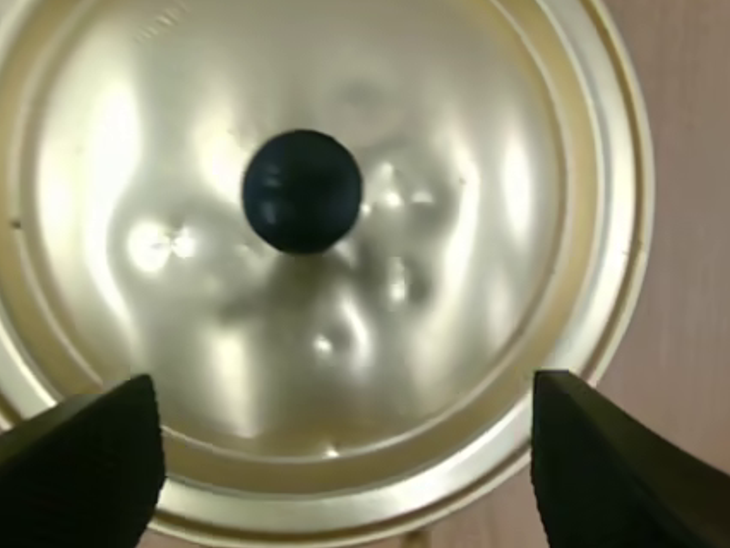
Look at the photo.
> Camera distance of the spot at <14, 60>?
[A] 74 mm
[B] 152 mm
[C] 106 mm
B
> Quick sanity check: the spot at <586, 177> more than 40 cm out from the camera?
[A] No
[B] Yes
A
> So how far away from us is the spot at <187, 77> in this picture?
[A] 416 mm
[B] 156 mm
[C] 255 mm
B
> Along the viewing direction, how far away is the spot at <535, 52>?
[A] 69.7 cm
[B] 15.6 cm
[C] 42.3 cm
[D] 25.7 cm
B
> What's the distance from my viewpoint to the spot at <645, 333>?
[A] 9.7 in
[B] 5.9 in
A
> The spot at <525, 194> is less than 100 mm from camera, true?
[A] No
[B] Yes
A
